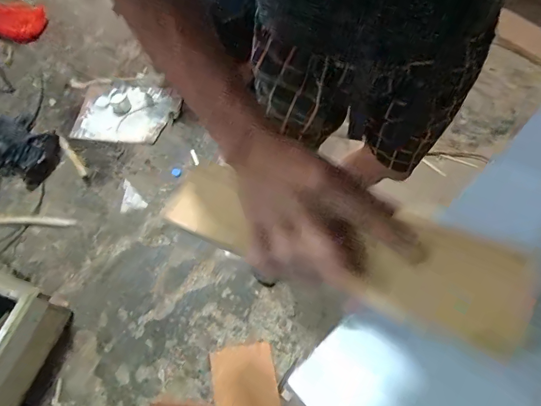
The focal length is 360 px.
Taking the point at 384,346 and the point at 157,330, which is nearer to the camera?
the point at 384,346

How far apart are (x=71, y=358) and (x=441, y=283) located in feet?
3.672

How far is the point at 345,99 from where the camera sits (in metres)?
0.544

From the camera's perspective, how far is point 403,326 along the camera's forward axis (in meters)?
0.270

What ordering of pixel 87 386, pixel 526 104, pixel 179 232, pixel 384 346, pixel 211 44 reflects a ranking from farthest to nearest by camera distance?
1. pixel 526 104
2. pixel 179 232
3. pixel 87 386
4. pixel 211 44
5. pixel 384 346

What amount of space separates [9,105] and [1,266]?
2.237 feet

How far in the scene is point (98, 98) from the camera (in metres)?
1.493

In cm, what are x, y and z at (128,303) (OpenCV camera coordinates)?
(-43.9, 30.7, 112.3)

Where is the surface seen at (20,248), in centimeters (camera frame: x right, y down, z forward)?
(-84.5, 15.2, 120.1)

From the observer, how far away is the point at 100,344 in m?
1.068

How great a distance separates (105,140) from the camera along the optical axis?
1399 millimetres

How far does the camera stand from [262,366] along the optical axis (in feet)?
3.488

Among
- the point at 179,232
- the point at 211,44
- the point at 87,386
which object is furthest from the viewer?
the point at 179,232

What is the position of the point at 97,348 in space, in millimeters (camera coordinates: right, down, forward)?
(-503, 419, 1064)

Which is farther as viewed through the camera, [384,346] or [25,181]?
[25,181]

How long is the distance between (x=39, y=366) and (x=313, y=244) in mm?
1083

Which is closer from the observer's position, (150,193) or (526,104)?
(150,193)

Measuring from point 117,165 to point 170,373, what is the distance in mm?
754

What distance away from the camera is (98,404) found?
3.322 ft

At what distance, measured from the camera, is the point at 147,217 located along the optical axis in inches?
49.58

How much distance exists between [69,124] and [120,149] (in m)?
0.246

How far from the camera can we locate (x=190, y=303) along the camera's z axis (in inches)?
44.67

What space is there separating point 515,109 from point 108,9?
1.974 metres
